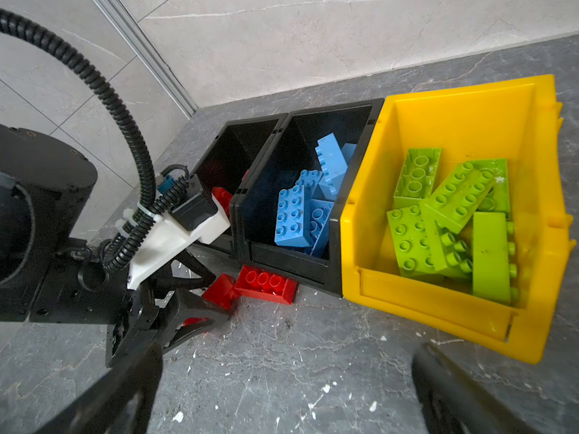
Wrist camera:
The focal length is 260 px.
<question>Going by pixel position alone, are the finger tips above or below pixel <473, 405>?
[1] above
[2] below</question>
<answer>1</answer>
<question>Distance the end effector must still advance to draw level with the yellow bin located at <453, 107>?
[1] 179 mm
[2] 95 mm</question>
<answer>1</answer>
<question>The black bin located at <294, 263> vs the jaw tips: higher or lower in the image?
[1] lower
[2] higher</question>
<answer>2</answer>
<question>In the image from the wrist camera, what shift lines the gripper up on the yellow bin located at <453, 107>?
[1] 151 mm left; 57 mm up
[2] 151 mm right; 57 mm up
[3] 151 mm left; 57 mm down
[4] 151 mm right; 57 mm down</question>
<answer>2</answer>
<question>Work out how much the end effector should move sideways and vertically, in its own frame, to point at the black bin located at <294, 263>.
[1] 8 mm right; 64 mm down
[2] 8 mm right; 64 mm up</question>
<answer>1</answer>
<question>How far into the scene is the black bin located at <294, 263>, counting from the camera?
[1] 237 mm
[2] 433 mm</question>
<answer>1</answer>
